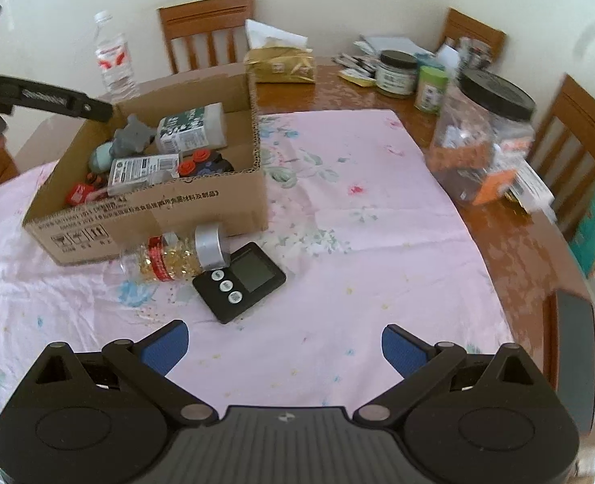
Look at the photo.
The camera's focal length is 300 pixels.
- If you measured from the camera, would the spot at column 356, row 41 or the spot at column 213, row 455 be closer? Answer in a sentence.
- Of the spot at column 356, row 41 and the spot at column 213, row 455, nearest the camera position is the spot at column 213, row 455.
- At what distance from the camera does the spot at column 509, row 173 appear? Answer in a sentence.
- From the lens, the spot at column 509, row 173 is about 28.8cm away.
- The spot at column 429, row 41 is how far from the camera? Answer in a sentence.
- The camera's distance to the spot at column 429, row 41 comes out to 117.1cm.
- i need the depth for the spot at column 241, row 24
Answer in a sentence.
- The spot at column 241, row 24 sits 97.7cm from the camera.
